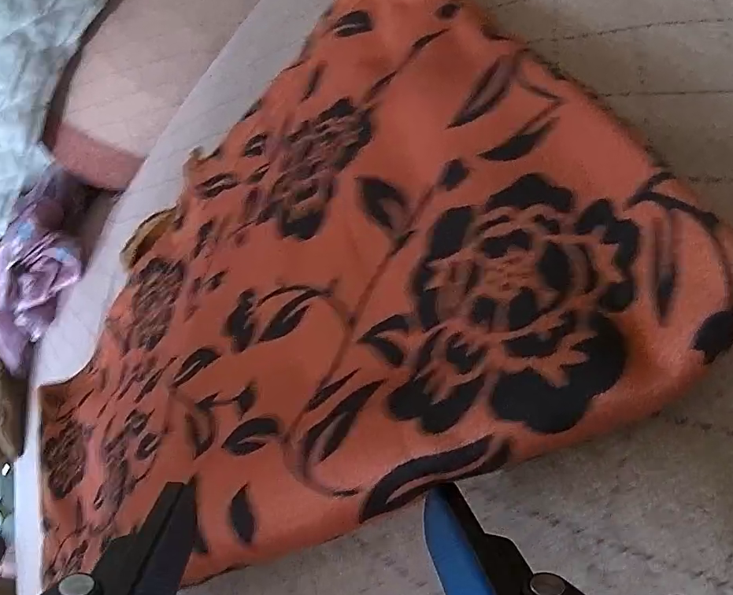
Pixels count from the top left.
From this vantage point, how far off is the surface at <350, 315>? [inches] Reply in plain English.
The range from the camera to the surface at <350, 315> is 6.3 inches.
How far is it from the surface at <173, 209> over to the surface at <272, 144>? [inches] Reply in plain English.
The distance from the surface at <173, 209> to the surface at <272, 144> is 5.6 inches.
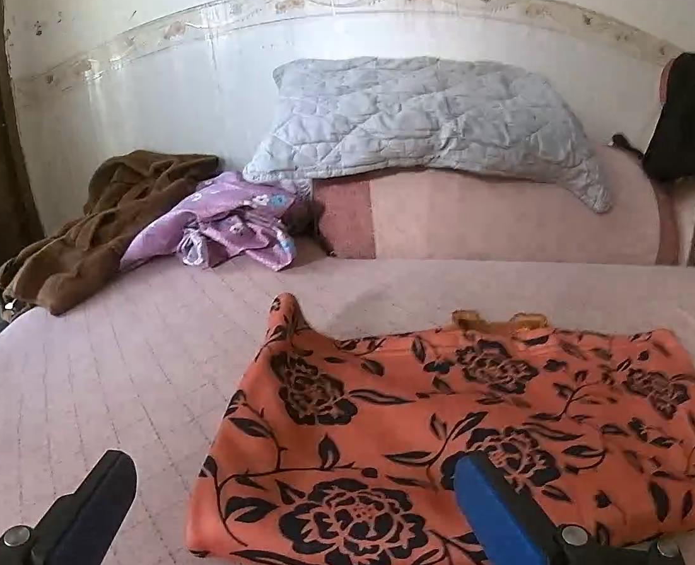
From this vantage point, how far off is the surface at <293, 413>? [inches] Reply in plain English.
The range from the camera to the surface at <293, 413> is 10.0 inches.
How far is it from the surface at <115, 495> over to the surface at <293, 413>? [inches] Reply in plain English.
The distance from the surface at <115, 495> to the surface at <293, 413> is 7.1 inches.
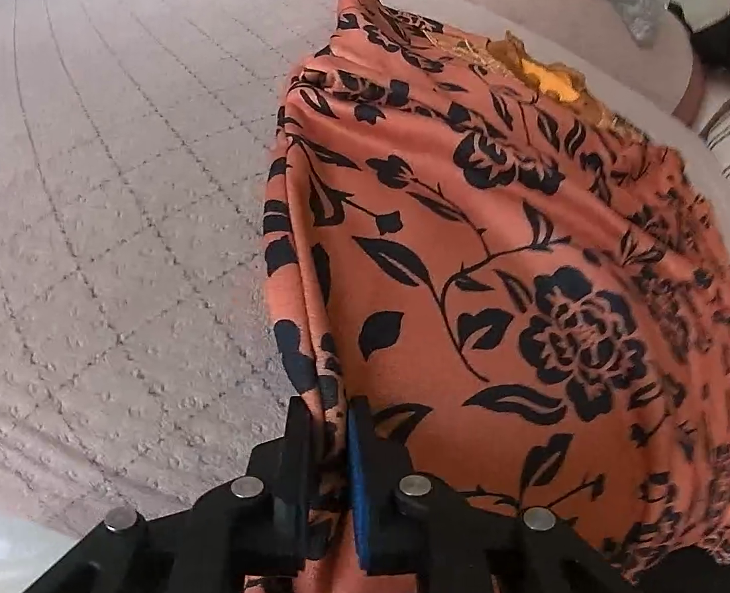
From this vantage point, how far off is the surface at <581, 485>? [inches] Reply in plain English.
The range from the camera to the surface at <581, 485> is 5.3 inches.
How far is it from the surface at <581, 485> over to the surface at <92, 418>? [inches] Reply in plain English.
The distance from the surface at <581, 485> to the surface at <92, 418> is 7.5 inches.
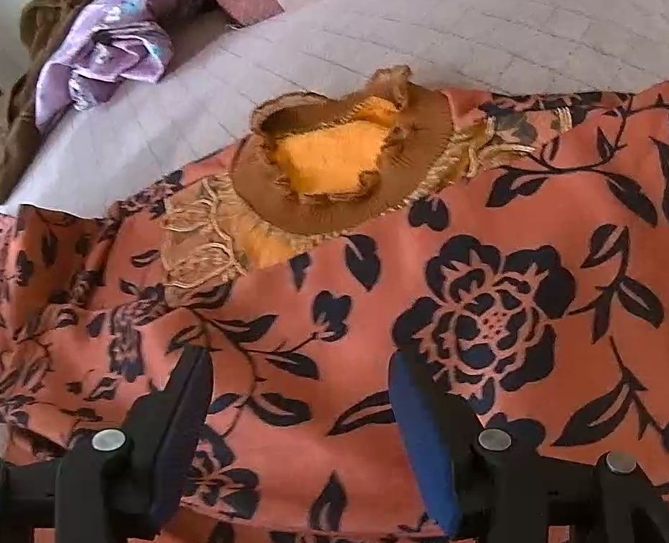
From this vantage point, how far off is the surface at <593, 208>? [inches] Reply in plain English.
The range from the camera to the surface at <593, 208> is 6.4 inches.
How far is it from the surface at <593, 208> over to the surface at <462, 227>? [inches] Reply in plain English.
The distance from the surface at <593, 208> to the surface at <462, 227> is 2.3 inches.
